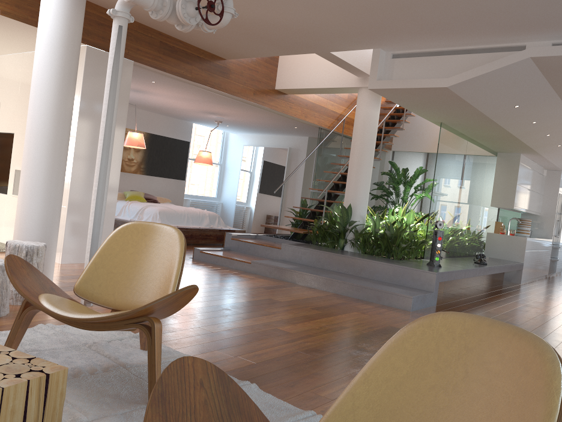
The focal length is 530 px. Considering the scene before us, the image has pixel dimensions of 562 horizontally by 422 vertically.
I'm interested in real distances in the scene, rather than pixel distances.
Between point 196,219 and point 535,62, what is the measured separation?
5914 millimetres

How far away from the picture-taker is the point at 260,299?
496cm

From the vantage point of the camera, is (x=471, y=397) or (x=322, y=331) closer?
(x=471, y=397)

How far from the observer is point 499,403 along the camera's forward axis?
1.13 m

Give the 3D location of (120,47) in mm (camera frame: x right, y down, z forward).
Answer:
(-1161, -1182, 3838)

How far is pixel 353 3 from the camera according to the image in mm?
4604

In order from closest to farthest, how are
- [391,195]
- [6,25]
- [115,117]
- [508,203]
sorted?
[115,117]
[6,25]
[508,203]
[391,195]

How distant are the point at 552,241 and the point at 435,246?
20.4 ft

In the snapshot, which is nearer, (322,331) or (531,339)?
(531,339)

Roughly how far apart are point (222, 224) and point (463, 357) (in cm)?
865

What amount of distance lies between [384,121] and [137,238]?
22.8 ft

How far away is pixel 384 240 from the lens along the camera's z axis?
679 cm

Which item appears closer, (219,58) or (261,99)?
(219,58)

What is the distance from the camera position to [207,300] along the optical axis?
4630 millimetres

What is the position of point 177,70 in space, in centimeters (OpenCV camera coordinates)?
(-126, -170, 644)

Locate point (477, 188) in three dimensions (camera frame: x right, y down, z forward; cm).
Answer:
(328, -38, 894)

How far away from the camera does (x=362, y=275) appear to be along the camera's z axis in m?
6.32

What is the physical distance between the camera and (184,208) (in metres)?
9.22

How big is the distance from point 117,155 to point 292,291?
2.44m

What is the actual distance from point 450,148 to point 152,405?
7.20 metres

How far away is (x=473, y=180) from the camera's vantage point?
874 cm

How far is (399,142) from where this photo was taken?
11.4m

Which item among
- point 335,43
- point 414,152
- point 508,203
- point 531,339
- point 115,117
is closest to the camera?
point 531,339
